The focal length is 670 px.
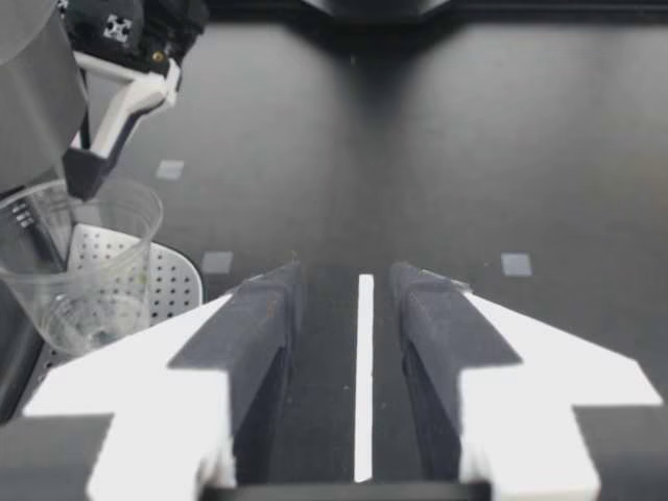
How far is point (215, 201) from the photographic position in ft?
1.63

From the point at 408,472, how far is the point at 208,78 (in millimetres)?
381

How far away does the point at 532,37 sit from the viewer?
61.5 centimetres

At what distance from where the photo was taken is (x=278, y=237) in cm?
47.6

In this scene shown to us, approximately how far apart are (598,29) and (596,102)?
105 mm

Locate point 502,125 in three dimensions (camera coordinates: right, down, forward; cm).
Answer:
(12.0, -9.9, 54.4)

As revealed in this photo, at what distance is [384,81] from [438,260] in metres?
0.19

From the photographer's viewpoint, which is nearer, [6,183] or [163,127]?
[6,183]

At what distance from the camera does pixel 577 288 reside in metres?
0.45

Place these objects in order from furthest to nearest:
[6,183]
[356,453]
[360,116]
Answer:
[360,116] → [356,453] → [6,183]

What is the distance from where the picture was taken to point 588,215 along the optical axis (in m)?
0.49

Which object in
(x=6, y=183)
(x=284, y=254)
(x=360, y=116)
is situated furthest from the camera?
(x=360, y=116)

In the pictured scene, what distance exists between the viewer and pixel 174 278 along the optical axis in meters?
0.43

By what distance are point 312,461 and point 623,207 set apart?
0.29 meters

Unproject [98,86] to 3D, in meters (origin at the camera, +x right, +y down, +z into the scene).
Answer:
(-0.218, -0.137, 0.565)

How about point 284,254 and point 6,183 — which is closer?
point 6,183

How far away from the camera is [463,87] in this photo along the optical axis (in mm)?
573

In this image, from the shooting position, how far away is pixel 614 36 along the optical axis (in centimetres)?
61.5

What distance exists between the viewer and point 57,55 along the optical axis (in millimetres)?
252

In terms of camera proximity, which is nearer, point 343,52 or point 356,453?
point 356,453

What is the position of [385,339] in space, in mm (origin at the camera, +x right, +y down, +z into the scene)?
(20, 59, 425)

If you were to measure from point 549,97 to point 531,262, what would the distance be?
17.7 centimetres

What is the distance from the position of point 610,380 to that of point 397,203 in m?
0.43
